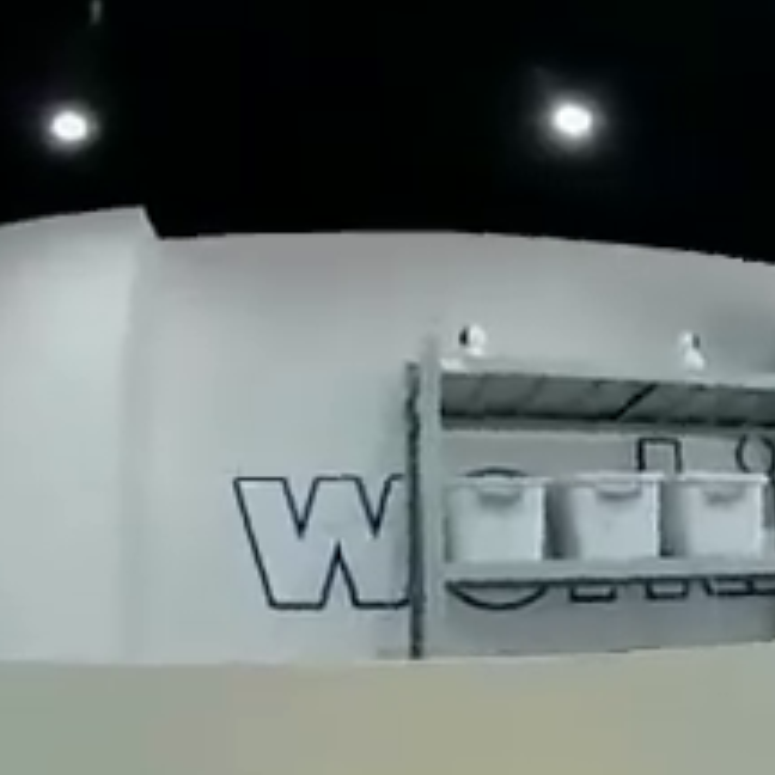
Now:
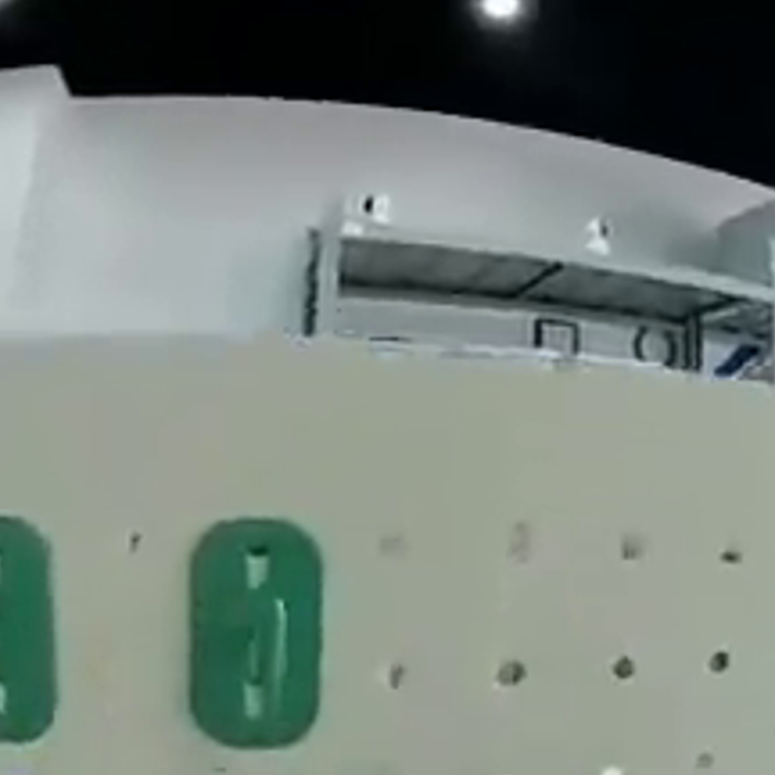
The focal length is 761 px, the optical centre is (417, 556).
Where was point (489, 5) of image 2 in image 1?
[560, 122]
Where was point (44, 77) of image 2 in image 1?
[131, 219]
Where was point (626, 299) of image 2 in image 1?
[724, 411]
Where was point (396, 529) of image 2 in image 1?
out of view
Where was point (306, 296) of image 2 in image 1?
[408, 430]
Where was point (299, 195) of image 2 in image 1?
[392, 326]
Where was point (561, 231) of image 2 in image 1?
[654, 347]
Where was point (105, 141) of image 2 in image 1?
[198, 283]
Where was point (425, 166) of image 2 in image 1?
[513, 289]
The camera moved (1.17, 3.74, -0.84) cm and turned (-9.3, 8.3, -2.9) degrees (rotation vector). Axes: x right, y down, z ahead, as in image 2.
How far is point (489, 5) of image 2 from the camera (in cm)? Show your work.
In image 1: (560, 122)
Lens distortion: too large to triangulate
Depth ≈ 215.7 cm
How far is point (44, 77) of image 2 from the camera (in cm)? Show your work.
In image 1: (131, 219)
Lens distortion: too large to triangulate
Depth ≈ 199.3 cm
